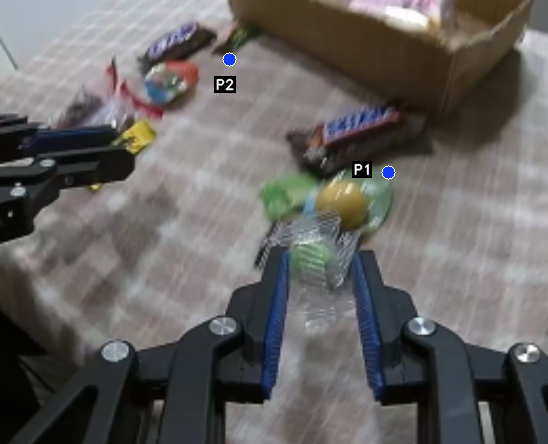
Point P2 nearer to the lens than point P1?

No

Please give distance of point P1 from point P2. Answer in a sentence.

I'd say 17.8 cm.

